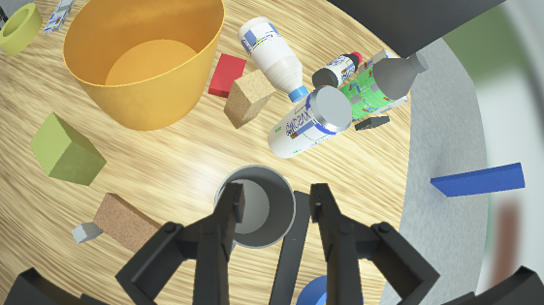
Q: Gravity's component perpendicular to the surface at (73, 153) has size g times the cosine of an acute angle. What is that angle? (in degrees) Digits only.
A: 90
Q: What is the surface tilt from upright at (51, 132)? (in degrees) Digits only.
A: 90
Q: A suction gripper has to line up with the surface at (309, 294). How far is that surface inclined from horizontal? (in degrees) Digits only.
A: 90
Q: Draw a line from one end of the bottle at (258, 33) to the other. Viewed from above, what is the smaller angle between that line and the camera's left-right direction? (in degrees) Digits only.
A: 56
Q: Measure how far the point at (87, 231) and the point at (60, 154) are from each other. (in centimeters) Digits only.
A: 9
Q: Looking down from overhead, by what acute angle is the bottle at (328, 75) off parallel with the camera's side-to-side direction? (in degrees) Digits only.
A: 45
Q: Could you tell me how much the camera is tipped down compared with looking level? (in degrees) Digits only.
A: 66
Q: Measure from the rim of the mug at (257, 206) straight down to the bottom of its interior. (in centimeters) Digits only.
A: 7
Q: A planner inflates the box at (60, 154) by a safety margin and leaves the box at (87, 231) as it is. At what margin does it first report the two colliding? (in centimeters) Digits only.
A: 5
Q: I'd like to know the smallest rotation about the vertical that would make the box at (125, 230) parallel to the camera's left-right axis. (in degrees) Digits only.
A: 29
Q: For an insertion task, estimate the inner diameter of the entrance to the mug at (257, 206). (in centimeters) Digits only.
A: 8
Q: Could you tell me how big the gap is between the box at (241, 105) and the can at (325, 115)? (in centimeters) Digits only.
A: 3
